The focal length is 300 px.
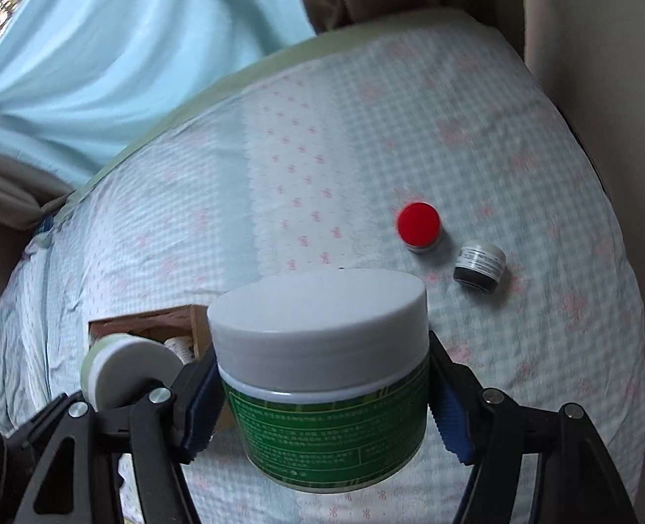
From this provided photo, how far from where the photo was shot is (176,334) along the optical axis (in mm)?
470

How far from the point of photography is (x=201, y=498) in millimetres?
385

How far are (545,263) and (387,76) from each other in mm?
375

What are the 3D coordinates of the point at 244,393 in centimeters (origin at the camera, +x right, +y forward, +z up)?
(-1.9, 6.7, -3.2)

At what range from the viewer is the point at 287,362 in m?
0.062

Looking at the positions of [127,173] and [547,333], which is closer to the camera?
[547,333]

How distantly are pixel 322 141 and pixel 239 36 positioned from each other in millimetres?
554

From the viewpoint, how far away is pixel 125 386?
13.5cm

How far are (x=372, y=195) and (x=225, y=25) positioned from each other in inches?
27.07

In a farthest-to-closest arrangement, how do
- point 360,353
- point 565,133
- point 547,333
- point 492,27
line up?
point 492,27 → point 565,133 → point 547,333 → point 360,353

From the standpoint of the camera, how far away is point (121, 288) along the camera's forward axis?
1.854ft

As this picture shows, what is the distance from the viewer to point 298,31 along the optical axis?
0.682 meters

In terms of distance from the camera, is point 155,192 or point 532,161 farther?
point 155,192

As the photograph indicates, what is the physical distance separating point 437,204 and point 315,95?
0.947 feet

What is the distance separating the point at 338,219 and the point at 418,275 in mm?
133

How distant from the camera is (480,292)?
12.61 inches

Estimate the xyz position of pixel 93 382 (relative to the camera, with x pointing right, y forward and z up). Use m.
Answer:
(-0.126, 0.121, -0.067)

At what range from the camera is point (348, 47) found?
0.465 metres

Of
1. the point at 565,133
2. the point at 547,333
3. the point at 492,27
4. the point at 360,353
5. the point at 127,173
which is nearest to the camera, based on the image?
the point at 360,353

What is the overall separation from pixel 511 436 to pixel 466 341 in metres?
0.295

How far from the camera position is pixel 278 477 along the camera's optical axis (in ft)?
0.226

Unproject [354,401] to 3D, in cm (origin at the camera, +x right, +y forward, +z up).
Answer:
(0.7, 6.1, -3.0)

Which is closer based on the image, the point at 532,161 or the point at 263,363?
the point at 263,363
